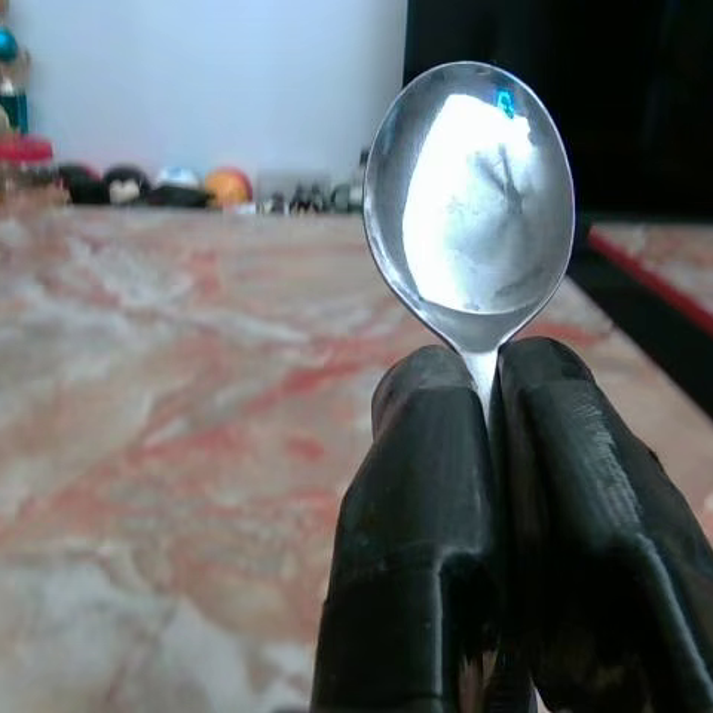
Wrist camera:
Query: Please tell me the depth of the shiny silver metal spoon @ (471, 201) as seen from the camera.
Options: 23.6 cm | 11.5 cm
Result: 11.5 cm
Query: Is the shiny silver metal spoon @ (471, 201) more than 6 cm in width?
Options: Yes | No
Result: No
